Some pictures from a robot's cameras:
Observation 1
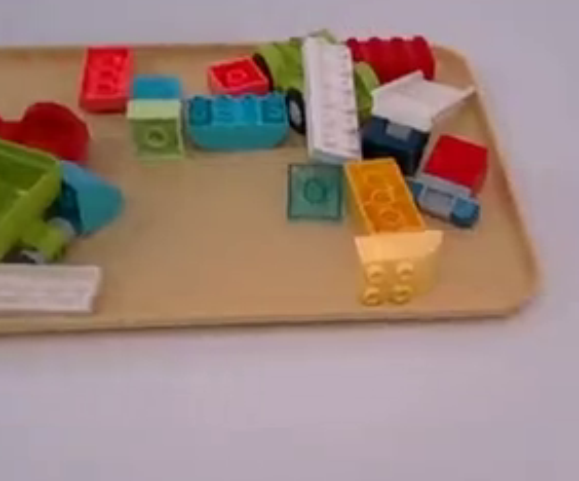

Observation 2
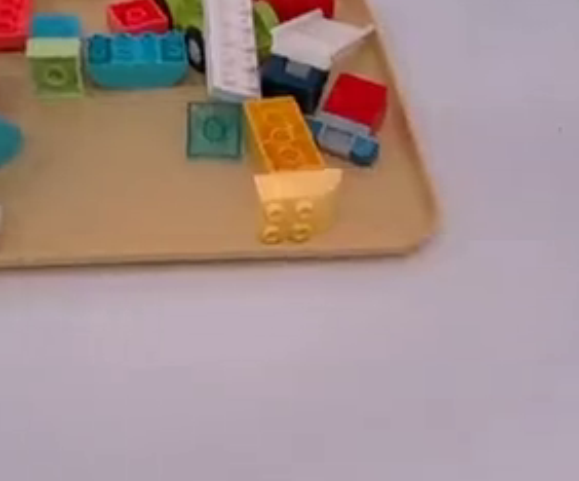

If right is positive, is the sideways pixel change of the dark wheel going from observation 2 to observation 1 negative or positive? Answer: positive
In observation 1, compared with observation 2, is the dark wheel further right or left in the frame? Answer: right
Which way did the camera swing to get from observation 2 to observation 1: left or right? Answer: left
